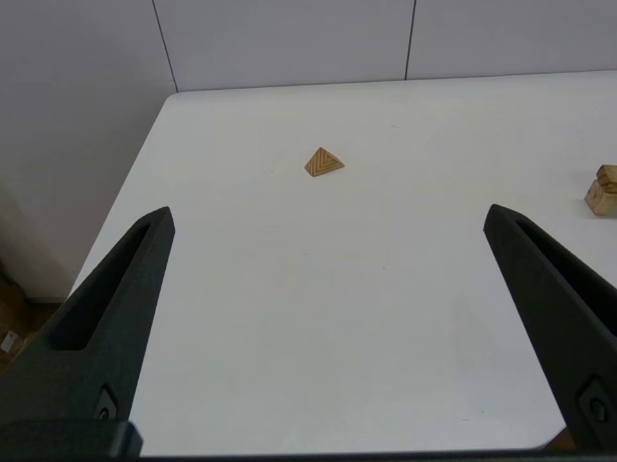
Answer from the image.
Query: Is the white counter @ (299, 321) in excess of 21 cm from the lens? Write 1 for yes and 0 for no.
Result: 1
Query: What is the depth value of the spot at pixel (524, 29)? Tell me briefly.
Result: Estimated at 66.4 cm.
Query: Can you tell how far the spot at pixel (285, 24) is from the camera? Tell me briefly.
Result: Looks like 65.1 cm.
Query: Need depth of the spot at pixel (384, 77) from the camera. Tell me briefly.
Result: It's 71.3 cm away.
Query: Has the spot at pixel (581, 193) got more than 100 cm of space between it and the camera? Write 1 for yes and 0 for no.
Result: 0
